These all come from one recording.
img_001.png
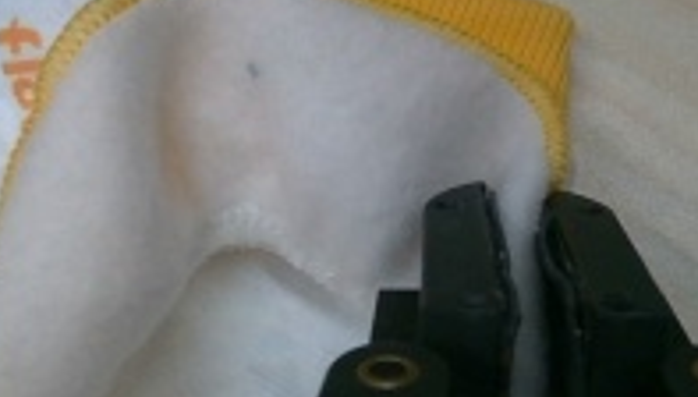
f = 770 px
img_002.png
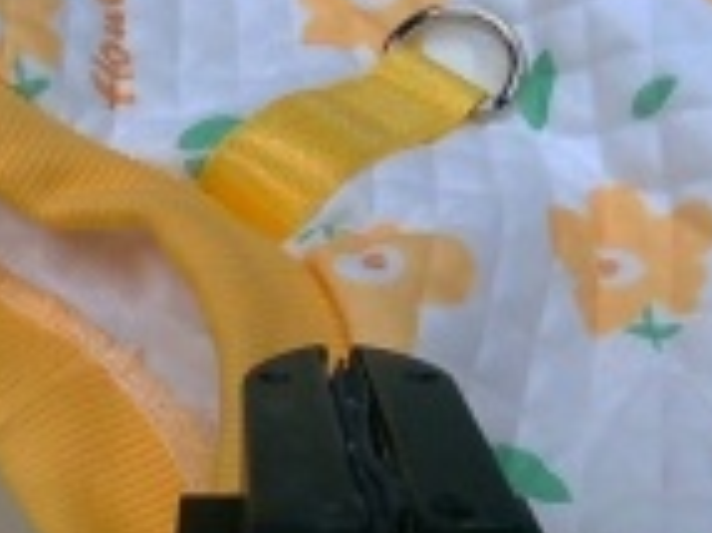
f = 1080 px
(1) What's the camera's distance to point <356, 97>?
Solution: Around 185mm.
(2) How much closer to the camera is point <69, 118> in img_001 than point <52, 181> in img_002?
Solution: 63mm.
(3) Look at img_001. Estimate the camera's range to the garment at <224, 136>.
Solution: Around 98mm.
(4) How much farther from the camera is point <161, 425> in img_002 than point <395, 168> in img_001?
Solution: 50mm.
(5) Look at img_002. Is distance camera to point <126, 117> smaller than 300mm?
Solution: Yep.
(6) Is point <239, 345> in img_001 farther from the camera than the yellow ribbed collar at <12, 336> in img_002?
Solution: Nope.
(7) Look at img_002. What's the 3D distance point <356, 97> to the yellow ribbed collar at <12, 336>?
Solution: Around 70mm.
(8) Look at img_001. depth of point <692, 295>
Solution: Around 108mm.
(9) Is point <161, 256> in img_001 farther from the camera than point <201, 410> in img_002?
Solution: Nope.
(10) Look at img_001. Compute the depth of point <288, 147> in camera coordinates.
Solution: Around 97mm.
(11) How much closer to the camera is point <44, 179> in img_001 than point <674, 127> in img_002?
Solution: 88mm.
